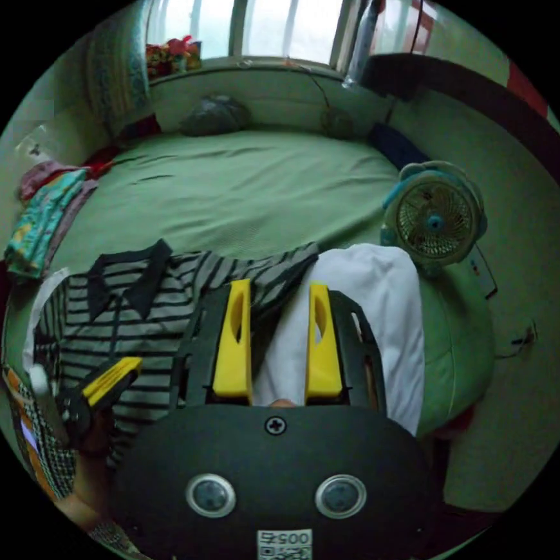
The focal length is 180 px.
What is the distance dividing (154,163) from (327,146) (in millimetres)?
895

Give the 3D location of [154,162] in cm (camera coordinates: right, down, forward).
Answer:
(-60.5, -57.5, 64.4)

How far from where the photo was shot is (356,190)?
1.978ft

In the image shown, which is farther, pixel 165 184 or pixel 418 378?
pixel 165 184

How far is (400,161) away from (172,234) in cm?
125.2

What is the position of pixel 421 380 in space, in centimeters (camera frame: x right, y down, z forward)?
(21.8, 15.0, 19.9)

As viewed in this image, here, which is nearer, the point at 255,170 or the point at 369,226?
the point at 369,226

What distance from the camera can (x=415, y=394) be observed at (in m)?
0.193

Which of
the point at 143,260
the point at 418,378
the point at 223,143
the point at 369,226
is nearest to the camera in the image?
the point at 418,378

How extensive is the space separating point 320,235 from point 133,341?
49.2 cm

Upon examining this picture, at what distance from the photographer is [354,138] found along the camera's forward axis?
988 millimetres

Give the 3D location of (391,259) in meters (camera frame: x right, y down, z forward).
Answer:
(0.176, -0.034, 0.253)

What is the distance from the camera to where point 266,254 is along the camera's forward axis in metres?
0.412

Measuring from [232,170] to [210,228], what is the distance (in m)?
0.330

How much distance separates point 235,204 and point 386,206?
0.429 meters

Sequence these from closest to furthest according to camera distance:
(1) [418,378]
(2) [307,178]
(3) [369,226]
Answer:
1. (1) [418,378]
2. (3) [369,226]
3. (2) [307,178]

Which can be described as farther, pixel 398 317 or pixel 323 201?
pixel 323 201

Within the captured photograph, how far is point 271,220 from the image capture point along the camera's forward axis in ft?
1.531

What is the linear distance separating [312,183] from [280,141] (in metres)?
0.448

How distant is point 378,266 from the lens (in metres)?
0.250

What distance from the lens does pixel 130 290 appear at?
327mm

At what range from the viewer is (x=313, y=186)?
58.2 cm

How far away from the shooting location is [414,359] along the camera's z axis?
0.680ft
